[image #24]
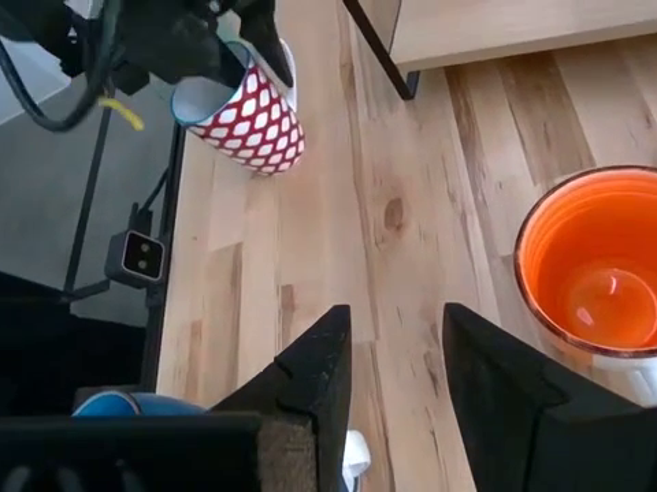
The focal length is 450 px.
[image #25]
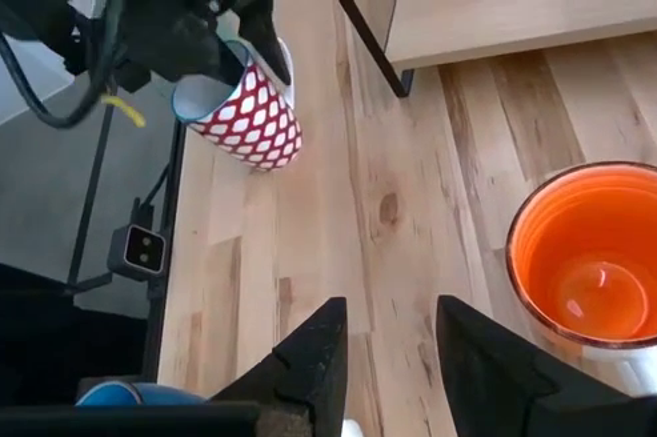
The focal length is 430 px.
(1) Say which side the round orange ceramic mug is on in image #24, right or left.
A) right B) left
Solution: A) right
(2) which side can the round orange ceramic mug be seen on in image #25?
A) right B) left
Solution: A) right
